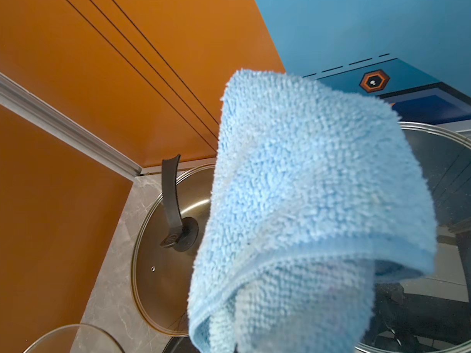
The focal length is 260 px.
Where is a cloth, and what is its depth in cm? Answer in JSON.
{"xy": [322, 225], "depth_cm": 6.7}
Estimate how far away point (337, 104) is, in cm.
8.3
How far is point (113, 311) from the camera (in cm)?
63.5
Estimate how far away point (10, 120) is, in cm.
60.7
